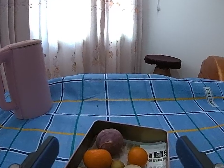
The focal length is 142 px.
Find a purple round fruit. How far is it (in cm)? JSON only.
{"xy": [109, 141], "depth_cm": 23.4}
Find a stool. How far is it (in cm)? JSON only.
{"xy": [162, 63], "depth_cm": 200.5}
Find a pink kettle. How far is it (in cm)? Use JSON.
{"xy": [21, 80], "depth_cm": 30.9}
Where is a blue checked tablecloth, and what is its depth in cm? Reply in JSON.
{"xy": [120, 100], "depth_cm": 44.6}
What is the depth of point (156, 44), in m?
2.433
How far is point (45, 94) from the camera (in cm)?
38.5
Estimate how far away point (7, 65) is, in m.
0.278
